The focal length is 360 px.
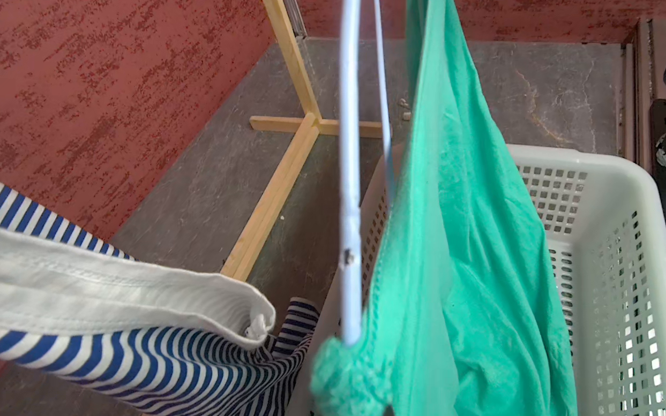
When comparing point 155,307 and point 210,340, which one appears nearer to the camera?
point 155,307

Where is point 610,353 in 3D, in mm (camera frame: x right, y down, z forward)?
(246, 120, 309)

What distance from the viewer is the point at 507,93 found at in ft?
1.873

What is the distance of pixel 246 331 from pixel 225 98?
0.674m

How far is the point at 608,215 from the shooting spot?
13.79 inches

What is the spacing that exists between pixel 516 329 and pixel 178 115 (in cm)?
65.7

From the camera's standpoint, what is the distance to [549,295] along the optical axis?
24.9 cm

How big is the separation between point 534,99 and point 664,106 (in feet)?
0.535

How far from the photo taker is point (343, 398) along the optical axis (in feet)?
0.220

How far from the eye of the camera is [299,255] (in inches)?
19.74

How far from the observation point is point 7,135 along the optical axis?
0.486 meters

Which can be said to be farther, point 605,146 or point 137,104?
point 137,104

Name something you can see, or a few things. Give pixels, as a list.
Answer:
- light blue wire hanger (351, 152)

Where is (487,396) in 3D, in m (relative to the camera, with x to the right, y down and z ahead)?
(0.109, 0.123, 0.251)

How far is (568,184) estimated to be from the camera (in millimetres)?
363

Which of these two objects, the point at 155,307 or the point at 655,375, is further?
the point at 655,375

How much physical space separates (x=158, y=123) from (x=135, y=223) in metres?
0.171

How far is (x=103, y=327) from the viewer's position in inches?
5.74
